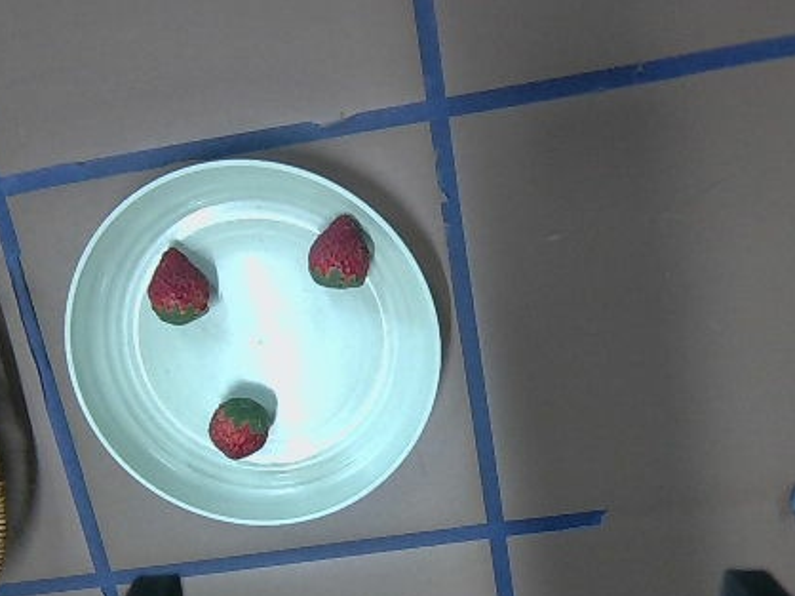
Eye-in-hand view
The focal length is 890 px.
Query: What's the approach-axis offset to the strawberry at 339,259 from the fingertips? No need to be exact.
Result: 29 cm
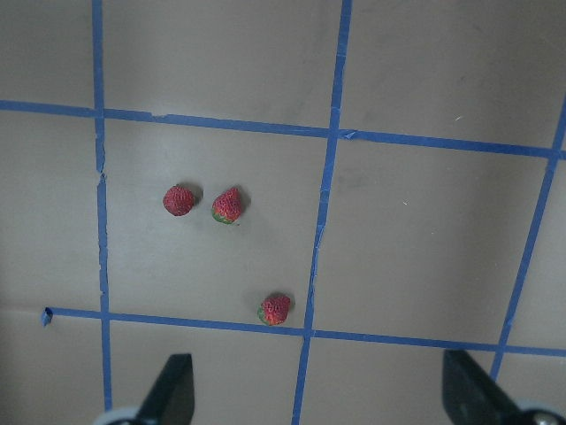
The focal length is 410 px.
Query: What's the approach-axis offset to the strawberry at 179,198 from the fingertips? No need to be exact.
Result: 27 cm
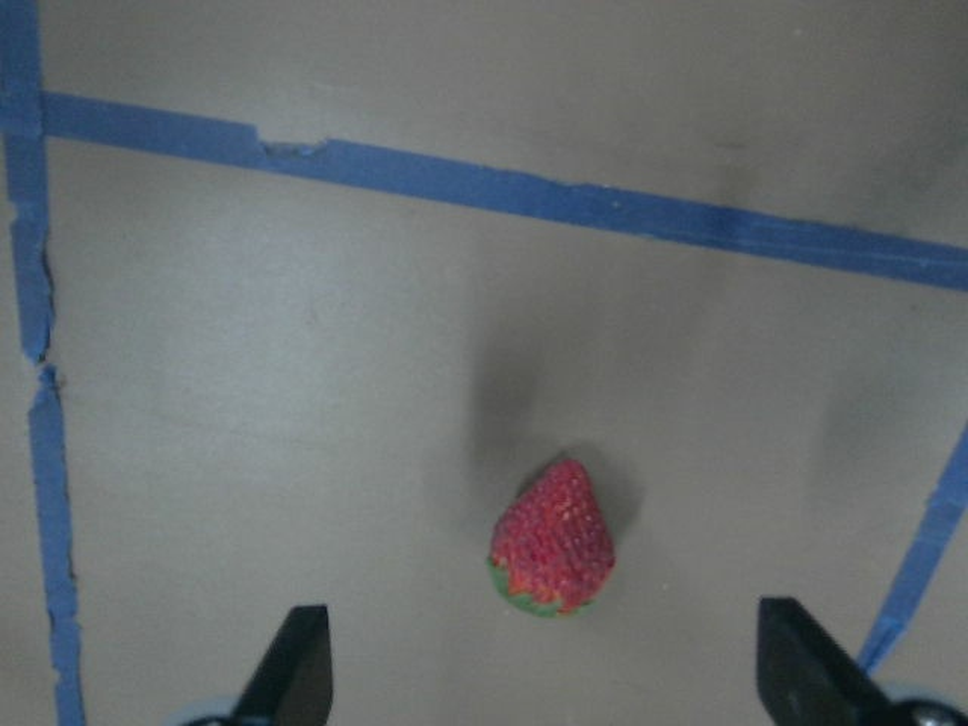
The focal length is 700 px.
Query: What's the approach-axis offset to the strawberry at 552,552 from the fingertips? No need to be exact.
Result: 1 cm
